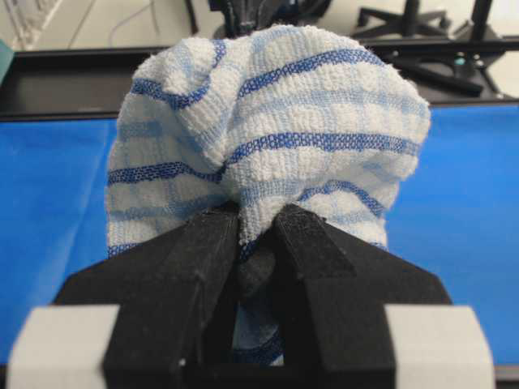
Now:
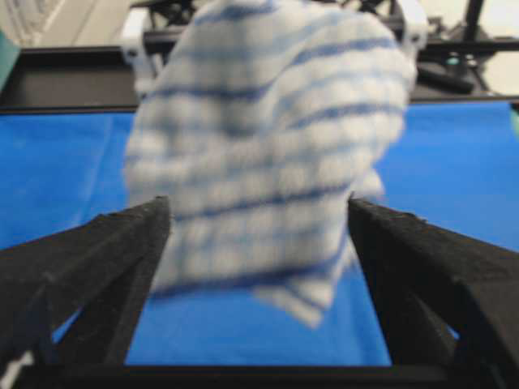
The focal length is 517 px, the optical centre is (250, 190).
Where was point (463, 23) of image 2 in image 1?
[470, 23]
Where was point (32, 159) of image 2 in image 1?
[28, 168]
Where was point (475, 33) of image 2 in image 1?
[483, 33]
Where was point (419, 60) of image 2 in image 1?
[423, 61]
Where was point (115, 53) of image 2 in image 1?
[115, 55]
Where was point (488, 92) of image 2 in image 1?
[497, 95]
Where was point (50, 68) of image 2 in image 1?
[47, 72]
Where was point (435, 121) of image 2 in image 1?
[442, 126]
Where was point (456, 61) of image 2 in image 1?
[464, 61]
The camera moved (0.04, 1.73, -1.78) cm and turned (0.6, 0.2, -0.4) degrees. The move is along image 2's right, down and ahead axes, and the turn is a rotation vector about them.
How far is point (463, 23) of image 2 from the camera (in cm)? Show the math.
Match in image 1: (470, 23)
Lens distortion: small
With the camera's turn undone = (470, 23) rotated by (-0.6, -0.2, 0.4) degrees = (468, 31)
Shift in y = 31 - 23 = 8 px, too small to triangulate
Depth by eye ≈ 80.9 cm
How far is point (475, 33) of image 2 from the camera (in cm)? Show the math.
Match in image 1: (483, 33)
Lens distortion: small
With the camera's turn undone = (483, 33) rotated by (-0.6, -0.2, 0.4) degrees = (481, 41)
Shift in y = 41 - 33 = 8 px, too small to triangulate
Depth by eye ≈ 80.2 cm
